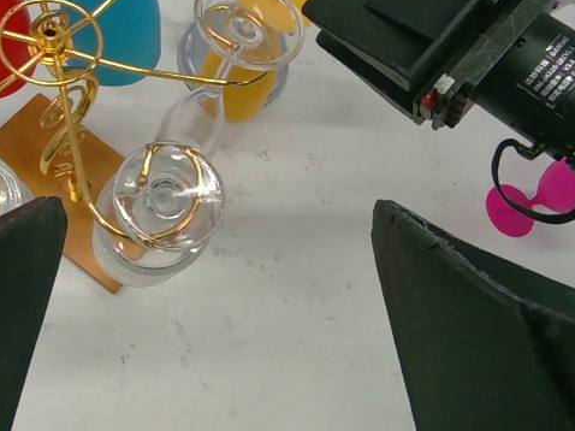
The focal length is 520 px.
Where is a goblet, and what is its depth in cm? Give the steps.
Position in the image: (161, 195)
Endpoints: (110, 180), (204, 250)
Size in pixels = √((204 - 110)² + (250 - 180)²) = 117 px
Actual size ≈ 6.2 cm
Depth = focal length × actual size / size in pixels = 520 × 6.2 / 117 = 27.6 cm
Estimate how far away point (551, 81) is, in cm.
23.8
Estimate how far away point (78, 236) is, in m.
0.548
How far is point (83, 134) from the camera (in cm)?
58.9
